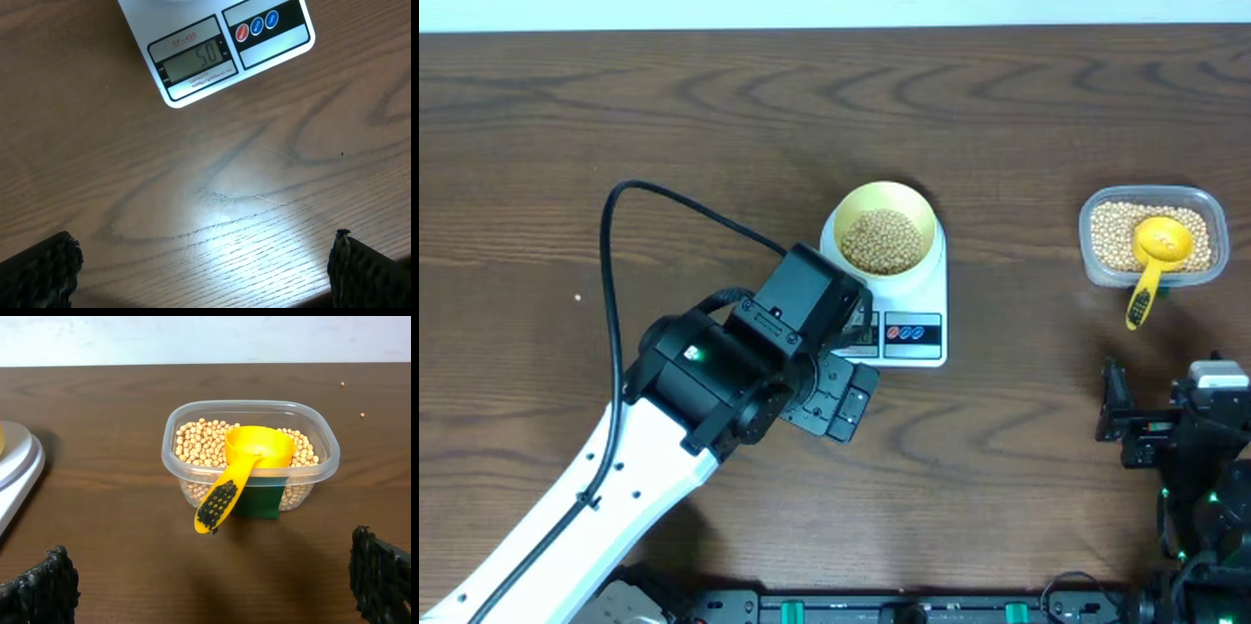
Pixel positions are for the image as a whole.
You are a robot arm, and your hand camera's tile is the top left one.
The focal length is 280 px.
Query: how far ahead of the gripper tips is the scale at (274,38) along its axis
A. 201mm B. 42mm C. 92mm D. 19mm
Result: A
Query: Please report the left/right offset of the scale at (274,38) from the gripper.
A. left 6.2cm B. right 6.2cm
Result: B
